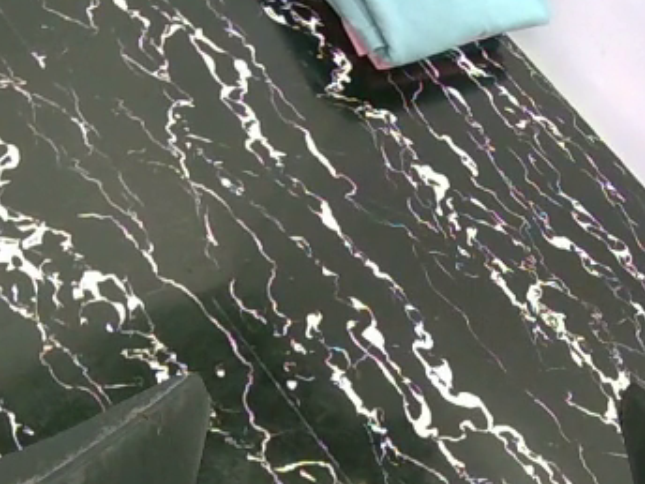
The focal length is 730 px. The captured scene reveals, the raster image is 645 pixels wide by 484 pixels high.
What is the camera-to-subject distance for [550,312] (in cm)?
63.0

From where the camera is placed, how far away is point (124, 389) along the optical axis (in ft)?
1.53

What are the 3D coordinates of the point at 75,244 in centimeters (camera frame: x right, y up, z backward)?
(-16.2, -0.3, -51.3)

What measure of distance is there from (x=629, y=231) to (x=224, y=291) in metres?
0.44

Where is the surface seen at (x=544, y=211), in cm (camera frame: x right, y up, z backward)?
(21.9, 3.1, -70.4)

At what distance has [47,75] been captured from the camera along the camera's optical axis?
586 mm

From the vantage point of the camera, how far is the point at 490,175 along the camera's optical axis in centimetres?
70.6

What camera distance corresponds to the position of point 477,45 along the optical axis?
0.82 m

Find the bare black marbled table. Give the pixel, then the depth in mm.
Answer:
(195, 227), 554 mm

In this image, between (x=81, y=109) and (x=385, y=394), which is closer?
(x=385, y=394)

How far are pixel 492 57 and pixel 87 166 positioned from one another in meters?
0.47

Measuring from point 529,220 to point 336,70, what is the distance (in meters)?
0.23

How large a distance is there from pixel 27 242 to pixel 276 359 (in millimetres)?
177

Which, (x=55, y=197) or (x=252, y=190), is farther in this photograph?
(x=252, y=190)

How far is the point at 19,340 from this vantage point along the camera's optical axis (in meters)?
0.46

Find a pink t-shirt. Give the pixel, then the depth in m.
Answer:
(353, 29), 0.709 m

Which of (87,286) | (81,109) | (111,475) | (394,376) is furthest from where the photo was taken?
(81,109)

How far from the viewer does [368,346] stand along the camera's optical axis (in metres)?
0.54

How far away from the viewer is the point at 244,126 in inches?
24.69
